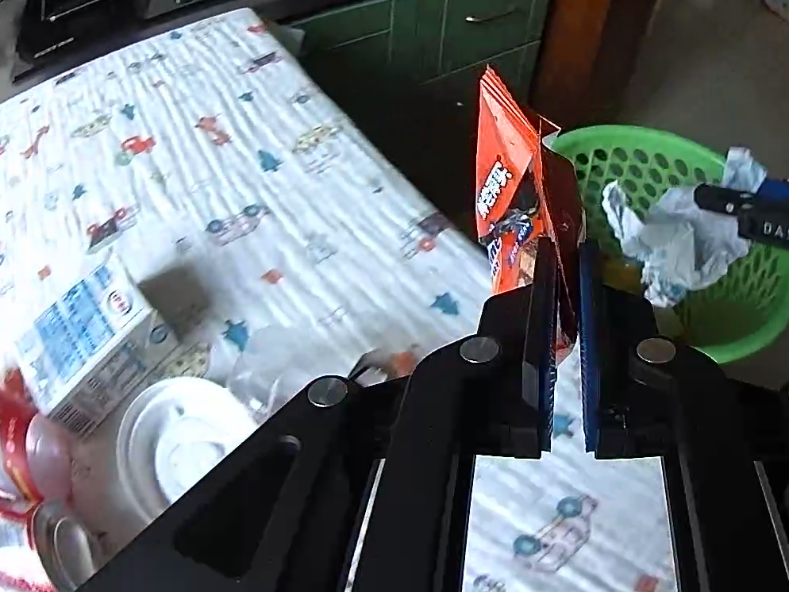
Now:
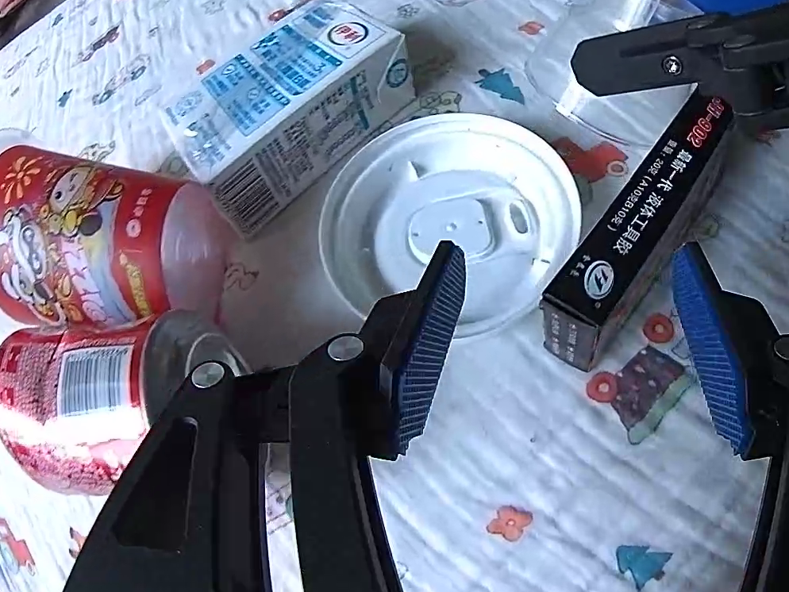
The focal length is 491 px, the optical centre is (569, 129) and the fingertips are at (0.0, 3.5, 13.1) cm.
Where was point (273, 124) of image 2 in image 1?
[78, 380]
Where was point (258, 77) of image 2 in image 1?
[67, 330]
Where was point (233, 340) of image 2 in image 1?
[81, 518]
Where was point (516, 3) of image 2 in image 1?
[265, 245]
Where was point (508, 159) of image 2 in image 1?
[230, 418]
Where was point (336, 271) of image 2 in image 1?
[131, 483]
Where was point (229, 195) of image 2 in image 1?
[62, 419]
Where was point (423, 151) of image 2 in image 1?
[178, 401]
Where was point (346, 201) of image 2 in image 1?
[132, 434]
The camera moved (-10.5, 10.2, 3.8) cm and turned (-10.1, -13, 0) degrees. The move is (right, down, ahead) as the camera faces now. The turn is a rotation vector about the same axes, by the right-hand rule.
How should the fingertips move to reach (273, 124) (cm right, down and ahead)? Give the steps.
In image 1: (78, 380)
Lens distortion: too large to triangulate
Depth by eye: about 16.0 cm
Right of the camera: about -11.1 cm
Down from the camera: about -0.2 cm
Offset = (right, down, depth) - fingertips = (-11.1, -0.2, 16.0) - (0.0, 3.5, 13.1) = (-11.1, -3.7, 2.9) cm
If I closed now, would that point be between the fingertips? no
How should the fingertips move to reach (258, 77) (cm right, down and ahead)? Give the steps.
In image 1: (67, 330)
Lens distortion: too large to triangulate
Depth by eye: about 17.8 cm
Right of the camera: about -13.3 cm
Down from the camera: about -2.2 cm
Offset = (right, down, depth) - fingertips = (-13.3, -2.2, 17.8) - (0.0, 3.5, 13.1) = (-13.3, -5.7, 4.7) cm
If I closed now, would that point be between the fingertips? no
